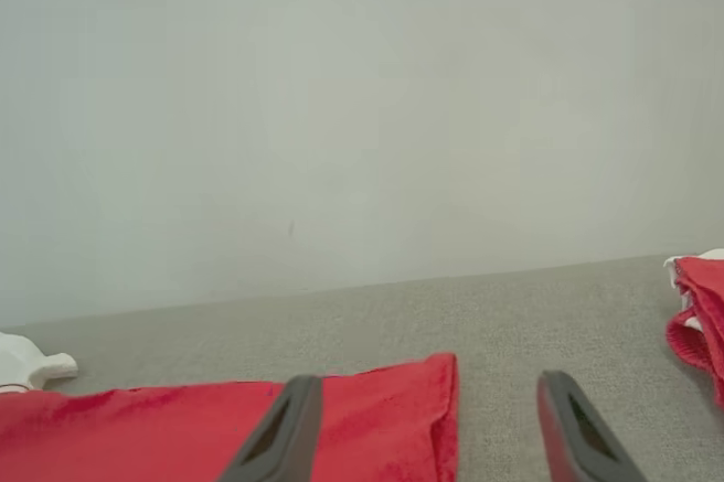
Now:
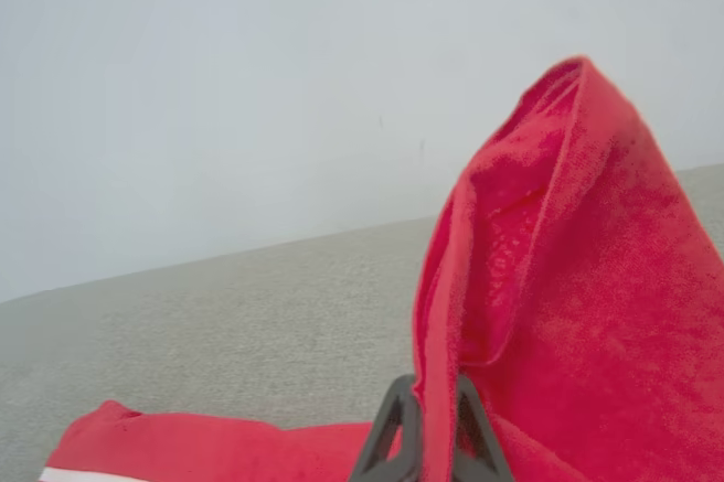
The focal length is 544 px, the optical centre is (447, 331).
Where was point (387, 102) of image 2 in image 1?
[257, 183]
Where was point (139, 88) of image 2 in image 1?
[1, 145]
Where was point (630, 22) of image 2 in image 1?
[475, 140]
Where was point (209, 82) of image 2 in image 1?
[77, 146]
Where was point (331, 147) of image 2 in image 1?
[200, 218]
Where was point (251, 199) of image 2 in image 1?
[113, 260]
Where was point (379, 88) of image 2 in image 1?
[249, 171]
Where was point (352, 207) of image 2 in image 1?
[219, 276]
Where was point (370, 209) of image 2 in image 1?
[237, 278]
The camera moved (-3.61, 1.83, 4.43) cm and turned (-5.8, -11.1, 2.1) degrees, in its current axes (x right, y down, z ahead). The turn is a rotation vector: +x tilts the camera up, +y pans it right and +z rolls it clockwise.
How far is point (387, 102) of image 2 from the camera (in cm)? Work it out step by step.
In image 1: (257, 183)
Lens distortion: small
Without the rotation = (257, 183) rotated by (5.8, 11.1, -2.1) degrees = (359, 136)
Shift in y = 136 - 102 = 34 px
Pixels from centre = 136 - 331 = -195 px
Depth = (focal length * move down - pixels from centre * move ahead) / shift = (544 * 1.83 - (-195) * 4.43) / 34 = (995.52 - (-863.85)) / 34 = 1859.37 / 34 = 54.7 cm
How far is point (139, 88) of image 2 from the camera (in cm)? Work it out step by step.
In image 1: (1, 145)
Lens distortion: too large to triangulate
Depth ≈ 57.2 cm
